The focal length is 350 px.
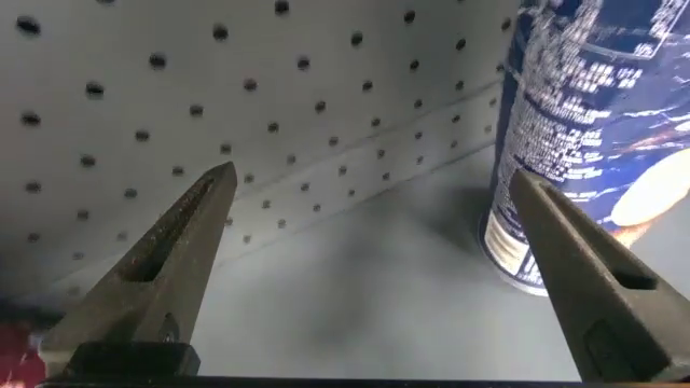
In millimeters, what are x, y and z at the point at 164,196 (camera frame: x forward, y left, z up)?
(179, 92, 1)

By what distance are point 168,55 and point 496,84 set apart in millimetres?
171

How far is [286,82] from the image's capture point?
0.155 meters

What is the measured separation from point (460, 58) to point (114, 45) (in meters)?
0.152

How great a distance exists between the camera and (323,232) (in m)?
0.231

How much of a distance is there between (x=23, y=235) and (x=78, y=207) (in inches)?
1.18

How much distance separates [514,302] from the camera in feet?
0.606

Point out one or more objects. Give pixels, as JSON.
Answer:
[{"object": "back can", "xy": [582, 129]}]

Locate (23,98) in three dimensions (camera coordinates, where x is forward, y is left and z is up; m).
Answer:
(0.122, 0.112, 0.035)

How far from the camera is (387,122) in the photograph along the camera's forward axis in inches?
7.69

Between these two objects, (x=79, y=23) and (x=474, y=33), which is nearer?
(x=79, y=23)

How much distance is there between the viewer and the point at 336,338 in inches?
7.45

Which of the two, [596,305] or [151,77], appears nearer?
[596,305]

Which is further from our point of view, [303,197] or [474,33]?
[303,197]

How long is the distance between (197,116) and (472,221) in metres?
0.163

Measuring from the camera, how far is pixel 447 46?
0.171 meters

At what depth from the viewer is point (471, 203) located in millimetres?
223

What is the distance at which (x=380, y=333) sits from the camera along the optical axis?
0.187 meters
